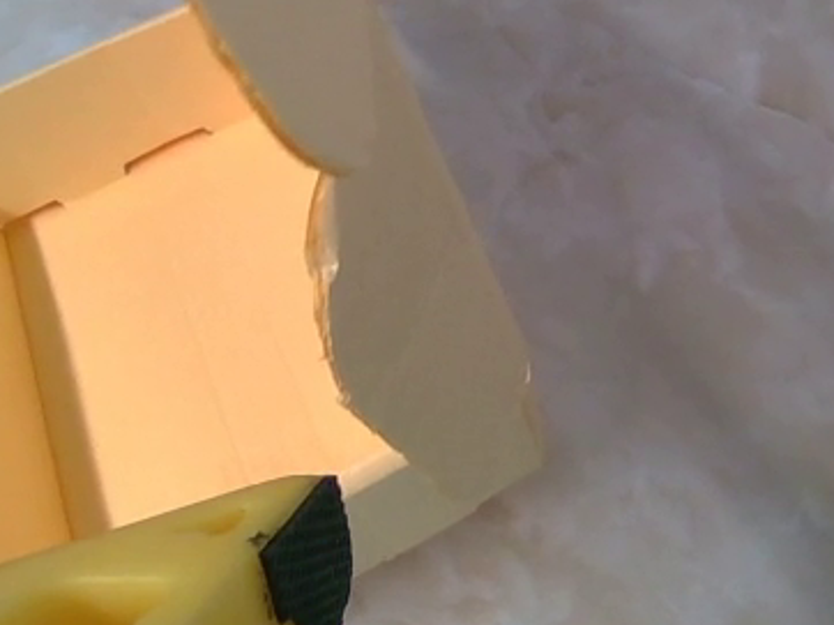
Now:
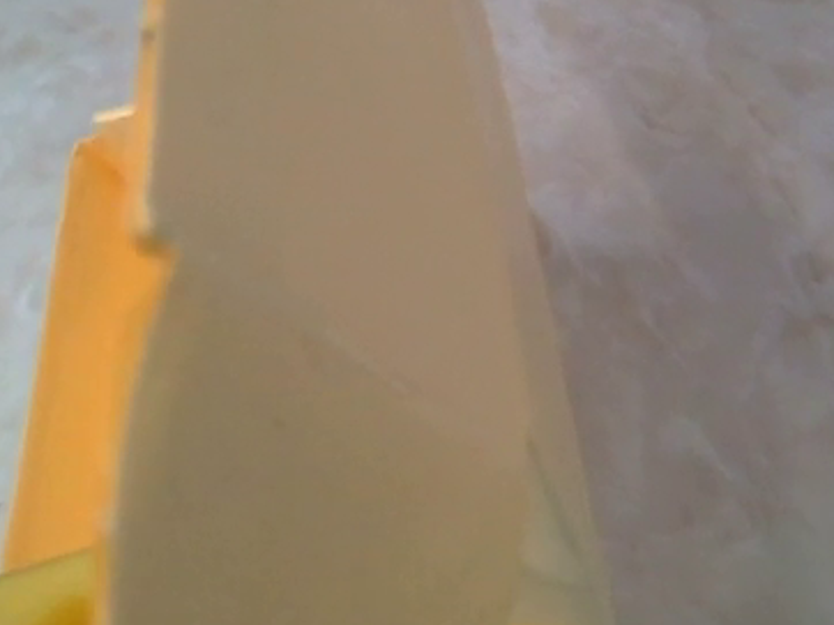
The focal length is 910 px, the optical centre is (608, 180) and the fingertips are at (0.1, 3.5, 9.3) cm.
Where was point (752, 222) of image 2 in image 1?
[483, 77]
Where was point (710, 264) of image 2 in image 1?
[443, 125]
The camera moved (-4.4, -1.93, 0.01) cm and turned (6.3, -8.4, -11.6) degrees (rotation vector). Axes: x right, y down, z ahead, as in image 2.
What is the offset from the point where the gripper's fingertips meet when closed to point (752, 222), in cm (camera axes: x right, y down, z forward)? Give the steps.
Same point in image 1: (483, 77)
Lens distortion: small
Without the rotation = (483, 77) rotated by (-6.3, 8.4, 11.6) degrees = (630, 168)
Parallax in x = 630 − 752 = -122 px
Pixels from centre = 630 − 608 = 22 px
Depth = (focal length × move right − pixels from centre × move ahead) ÷ parallax = (910 × (-4.4) − 22 × 0.01) ÷ (-122) = (-4004 − 0.22) ÷ (-122) = -4004.22 ÷ (-122) = 32.8 cm
Right of the camera = (x − centre x) × depth ÷ focal length = (752 − 608) × 32.8 ÷ 910 = 5.2 cm
Down from the camera = (y − centre y) × depth ÷ focal length = (222 − 180) × 32.8 ÷ 910 = 1.5 cm
Offset = (right, down, depth) − fingertips = (5.2, 1.5, 32.8) − (0.1, 3.5, 9.3) = (5.1, -2.0, 23.5) cm
Is that point where the fingertips would close? no
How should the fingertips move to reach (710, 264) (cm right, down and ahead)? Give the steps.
Same point in image 1: (443, 125)
Lens distortion: small
Without the rotation = (443, 125) rotated by (-6.3, 8.4, 11.6) degrees = (582, 207)
Parallax in x = 582 − 710 = -128 px
Pixels from centre = 582 − 608 = -26 px
Depth = (focal length × move right − pixels from centre × move ahead) ÷ parallax = (910 × (-4.4) − (-26) × 0.01) ÷ (-128) = (-4004 − (-0.26)) ÷ (-128) = -4003.74 ÷ (-128) = 31.3 cm
Right of the camera = (x − centre x) × depth ÷ focal length = (710 − 608) × 31.3 ÷ 910 = 3.5 cm
Down from the camera = (y − centre y) × depth ÷ focal length = (264 − 180) × 31.3 ÷ 910 = 2.9 cm
Offset = (right, down, depth) − fingertips = (3.5, 2.9, 31.3) − (0.1, 3.5, 9.3) = (3.4, -0.6, 22.0) cm
Is that point where the fingertips would close? no
